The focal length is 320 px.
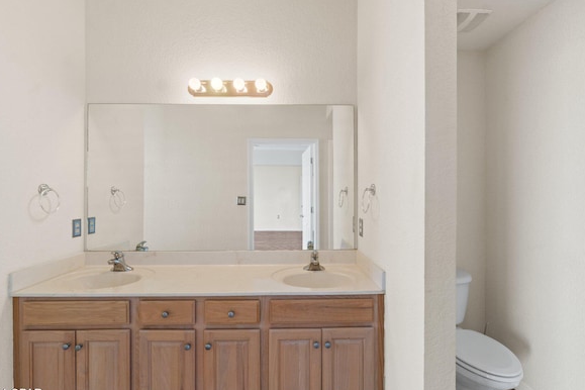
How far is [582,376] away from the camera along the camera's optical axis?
1.63 meters

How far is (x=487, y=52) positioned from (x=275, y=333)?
245 cm

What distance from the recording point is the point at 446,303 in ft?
3.83

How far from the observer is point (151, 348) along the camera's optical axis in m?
1.59

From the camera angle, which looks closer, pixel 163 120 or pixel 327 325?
pixel 327 325

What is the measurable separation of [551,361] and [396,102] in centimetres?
175

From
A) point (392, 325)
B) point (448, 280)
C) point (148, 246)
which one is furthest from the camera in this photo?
point (148, 246)

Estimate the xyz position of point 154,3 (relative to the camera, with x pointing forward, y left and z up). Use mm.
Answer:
(2131, 925, 1278)

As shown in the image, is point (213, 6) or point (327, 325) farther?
point (213, 6)

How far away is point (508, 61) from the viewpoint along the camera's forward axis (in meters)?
2.15

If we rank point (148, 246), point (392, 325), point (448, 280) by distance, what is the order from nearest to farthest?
point (448, 280) → point (392, 325) → point (148, 246)

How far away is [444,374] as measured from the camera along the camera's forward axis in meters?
1.16

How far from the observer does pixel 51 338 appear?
5.16 feet

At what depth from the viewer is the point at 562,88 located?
5.79ft

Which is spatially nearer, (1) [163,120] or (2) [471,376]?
(2) [471,376]

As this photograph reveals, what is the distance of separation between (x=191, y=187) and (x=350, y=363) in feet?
4.76

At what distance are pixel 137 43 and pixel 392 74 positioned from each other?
1694mm

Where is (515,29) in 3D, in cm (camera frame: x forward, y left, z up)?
(208, -146, 108)

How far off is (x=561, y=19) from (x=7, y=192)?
3.05m

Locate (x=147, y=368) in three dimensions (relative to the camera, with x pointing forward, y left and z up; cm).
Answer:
(158, 73, -87)

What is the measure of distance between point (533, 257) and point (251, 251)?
70.0 inches

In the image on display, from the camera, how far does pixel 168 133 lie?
7.07ft

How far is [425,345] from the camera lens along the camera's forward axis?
1163 mm
